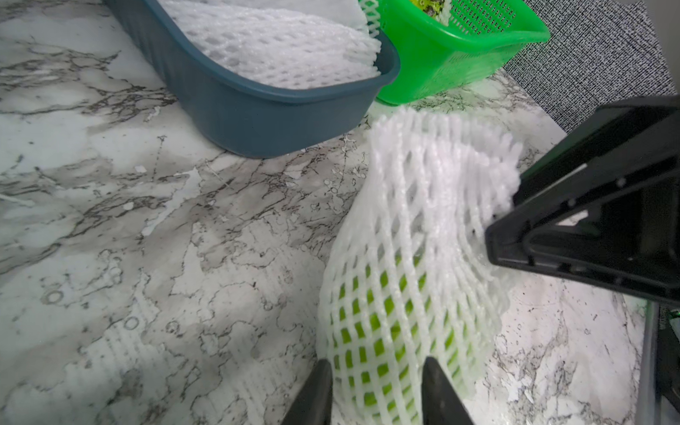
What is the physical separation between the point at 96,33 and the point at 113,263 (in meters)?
0.161

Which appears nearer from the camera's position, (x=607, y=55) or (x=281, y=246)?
(x=281, y=246)

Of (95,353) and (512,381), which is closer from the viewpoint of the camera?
(95,353)

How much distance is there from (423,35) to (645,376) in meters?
0.346

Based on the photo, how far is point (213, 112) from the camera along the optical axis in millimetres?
171

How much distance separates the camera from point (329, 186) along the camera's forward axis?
21.9 cm

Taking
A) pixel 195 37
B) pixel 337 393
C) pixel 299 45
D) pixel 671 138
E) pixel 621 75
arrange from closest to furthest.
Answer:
pixel 671 138 → pixel 337 393 → pixel 195 37 → pixel 299 45 → pixel 621 75

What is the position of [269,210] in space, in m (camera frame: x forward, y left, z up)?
(0.191, 0.043, 0.001)

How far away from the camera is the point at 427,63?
24.5 centimetres

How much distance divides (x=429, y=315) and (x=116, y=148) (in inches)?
7.28

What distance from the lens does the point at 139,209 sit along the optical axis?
164 mm

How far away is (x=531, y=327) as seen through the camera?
21.9 cm

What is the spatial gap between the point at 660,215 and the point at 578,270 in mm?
30

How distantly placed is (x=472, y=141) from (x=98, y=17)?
268 millimetres

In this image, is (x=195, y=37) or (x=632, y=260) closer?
(x=632, y=260)

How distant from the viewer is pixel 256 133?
17.9 cm

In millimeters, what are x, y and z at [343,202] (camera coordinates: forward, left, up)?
(215, -4, 7)

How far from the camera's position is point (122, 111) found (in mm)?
190

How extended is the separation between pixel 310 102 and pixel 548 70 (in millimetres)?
607

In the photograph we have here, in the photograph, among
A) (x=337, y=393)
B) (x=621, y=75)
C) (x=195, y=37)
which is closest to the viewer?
(x=337, y=393)

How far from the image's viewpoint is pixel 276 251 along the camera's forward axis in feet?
0.586

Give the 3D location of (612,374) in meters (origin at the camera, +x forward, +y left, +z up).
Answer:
(0.225, -0.232, -0.129)

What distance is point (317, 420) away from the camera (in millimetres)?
72
